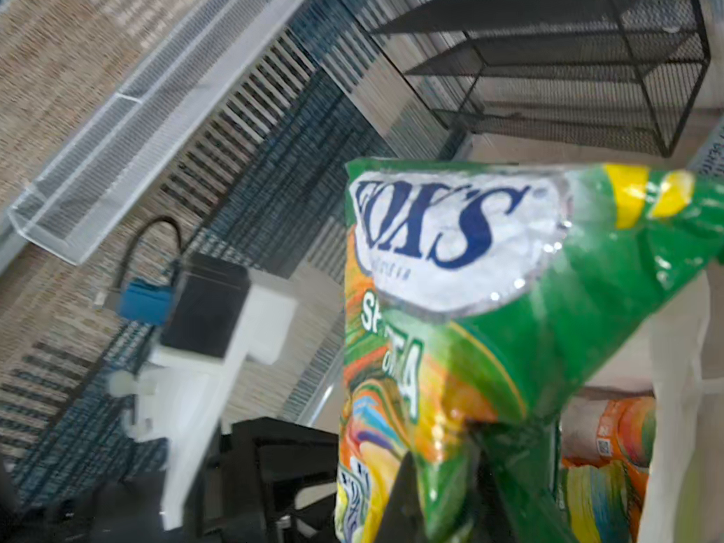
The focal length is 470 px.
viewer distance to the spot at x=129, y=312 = 20.0 centimeters.
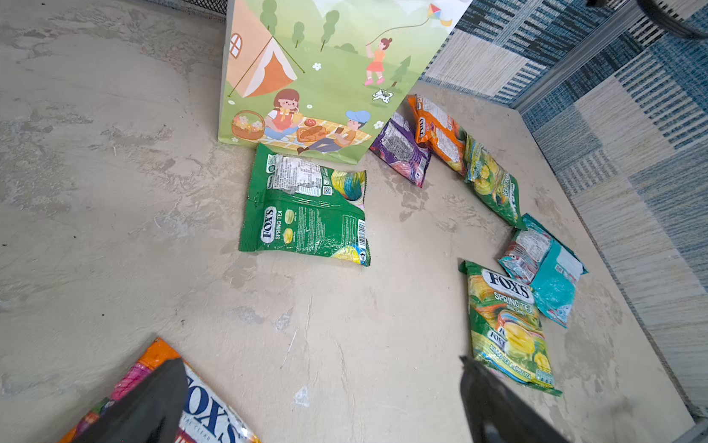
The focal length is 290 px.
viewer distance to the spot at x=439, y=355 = 38.8 centimeters.
